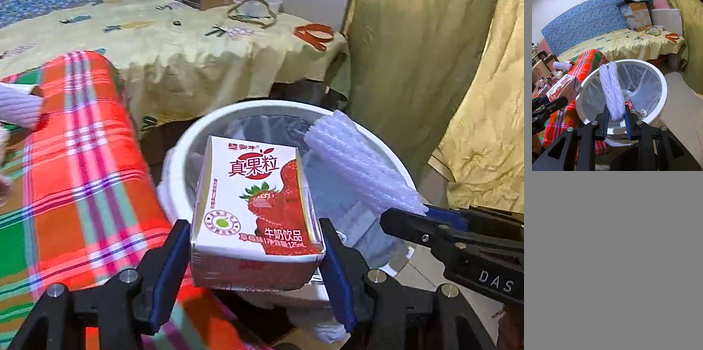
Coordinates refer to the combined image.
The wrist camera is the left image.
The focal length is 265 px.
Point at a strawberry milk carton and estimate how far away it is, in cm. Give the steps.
Pixel: (256, 203)
Opposite edges: (193, 210), (317, 219)
Size in the image = √((317 − 193)² + (219 − 210)²) = 124 px
Physical size ≈ 5.0 cm
Depth = focal length × physical size ÷ size in the image = 265 × 5.0 ÷ 124 = 10.7 cm
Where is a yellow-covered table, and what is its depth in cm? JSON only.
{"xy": [178, 45], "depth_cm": 63.2}
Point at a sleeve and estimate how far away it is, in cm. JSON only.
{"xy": [358, 165], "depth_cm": 17.4}
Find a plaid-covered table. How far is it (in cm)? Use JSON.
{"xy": [75, 187], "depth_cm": 18.1}
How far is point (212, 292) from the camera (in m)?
0.157
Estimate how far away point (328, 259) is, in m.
0.089
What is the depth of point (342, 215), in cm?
31.6
